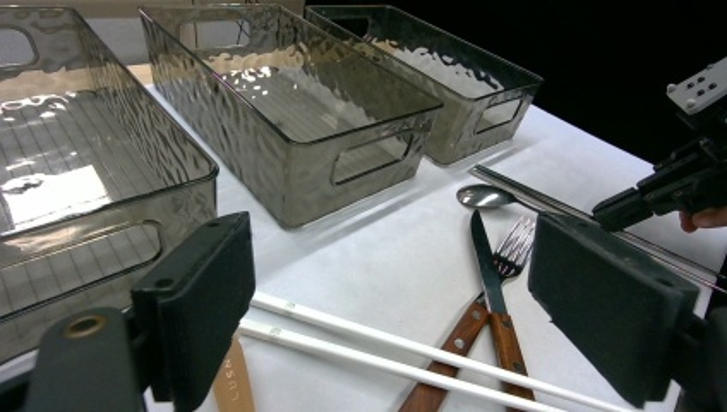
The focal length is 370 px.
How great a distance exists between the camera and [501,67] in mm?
455

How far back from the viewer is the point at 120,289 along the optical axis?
192 millimetres

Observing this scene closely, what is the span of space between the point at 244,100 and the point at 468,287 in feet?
0.670

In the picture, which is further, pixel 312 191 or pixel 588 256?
pixel 312 191

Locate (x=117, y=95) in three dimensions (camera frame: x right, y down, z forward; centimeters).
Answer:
(-19.8, -9.0, 29.7)

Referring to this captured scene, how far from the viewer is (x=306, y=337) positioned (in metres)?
0.209

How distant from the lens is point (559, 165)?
0.436 meters

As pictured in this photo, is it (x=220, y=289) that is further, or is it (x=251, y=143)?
(x=251, y=143)

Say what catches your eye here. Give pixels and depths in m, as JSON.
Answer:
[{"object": "fork", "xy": [516, 246], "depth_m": 0.309}, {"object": "knife", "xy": [484, 258], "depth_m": 0.281}]

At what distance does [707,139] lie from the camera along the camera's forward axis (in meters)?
0.302

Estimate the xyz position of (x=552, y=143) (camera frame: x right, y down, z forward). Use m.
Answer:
(0.244, -0.081, 0.476)

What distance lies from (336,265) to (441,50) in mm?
374

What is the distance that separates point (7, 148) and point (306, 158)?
0.767 feet

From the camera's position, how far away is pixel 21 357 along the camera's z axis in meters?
0.176

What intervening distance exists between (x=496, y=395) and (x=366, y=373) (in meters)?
0.070

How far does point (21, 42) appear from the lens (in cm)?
30.7

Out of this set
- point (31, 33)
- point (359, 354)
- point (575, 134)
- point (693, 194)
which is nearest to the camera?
point (359, 354)

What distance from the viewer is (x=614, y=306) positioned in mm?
72
